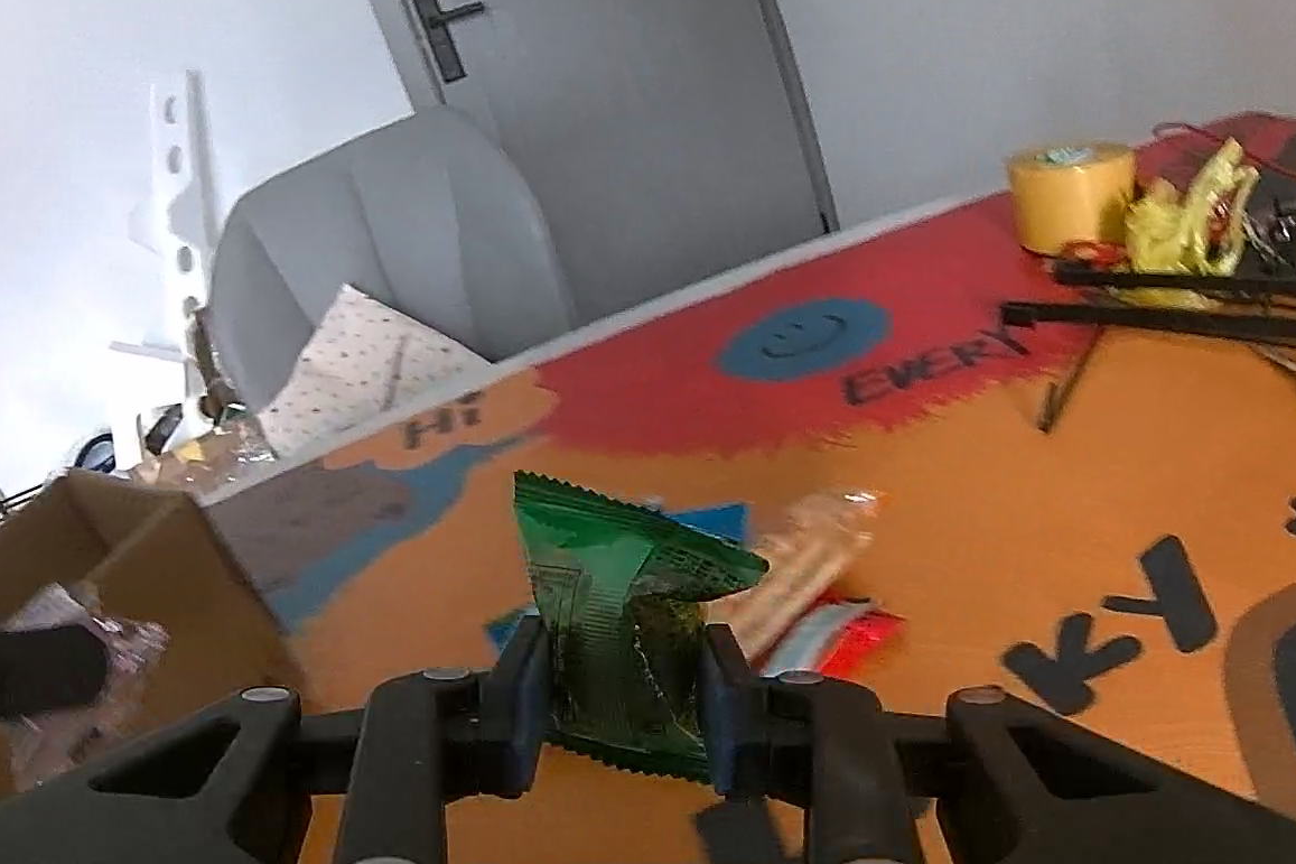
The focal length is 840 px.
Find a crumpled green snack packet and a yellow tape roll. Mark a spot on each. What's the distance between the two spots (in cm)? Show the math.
Crumpled green snack packet: pixel (625, 607), depth ≈ 13.2 cm
Yellow tape roll: pixel (1068, 198), depth ≈ 40.8 cm
Offset across the image ≈ 29.1 cm
Depth offset = 40.8 - 13.2 = 27.6 cm
Distance = √(offset across the image² + depth offset²) = √(29.1² + 27.6²) = 40.1 cm
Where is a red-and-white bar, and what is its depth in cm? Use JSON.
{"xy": [832, 641], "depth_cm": 23.3}
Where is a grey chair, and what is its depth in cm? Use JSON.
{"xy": [395, 249], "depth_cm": 108.9}
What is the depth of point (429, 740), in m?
0.080
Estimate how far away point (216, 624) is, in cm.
27.0
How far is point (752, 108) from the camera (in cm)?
191.6
